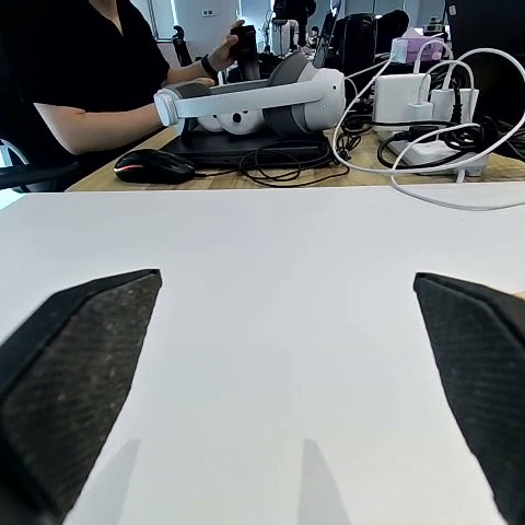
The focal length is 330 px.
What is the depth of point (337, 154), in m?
0.482
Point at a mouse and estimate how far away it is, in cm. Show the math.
Pixel: (142, 166)
Edge pixels: (115, 165), (195, 167)
Size in the image = √((195 - 115)² + (167 - 165)²) = 80 px
Physical size ≈ 11.7 cm
Depth = focal length · physical size / size in the image = 330 · 11.7 / 80 = 48.3 cm
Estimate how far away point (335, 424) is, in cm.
15.7
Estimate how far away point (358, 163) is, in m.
0.505
